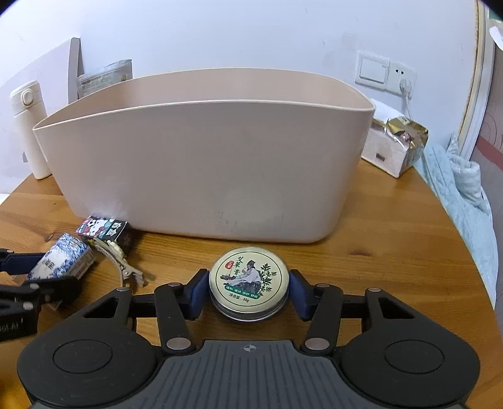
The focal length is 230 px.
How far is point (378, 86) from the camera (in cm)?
46.1
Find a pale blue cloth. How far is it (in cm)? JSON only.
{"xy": [437, 169], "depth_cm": 36.4}
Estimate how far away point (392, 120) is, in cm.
27.7
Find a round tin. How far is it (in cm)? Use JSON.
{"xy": [248, 280], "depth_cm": 12.7}
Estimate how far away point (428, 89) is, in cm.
42.6
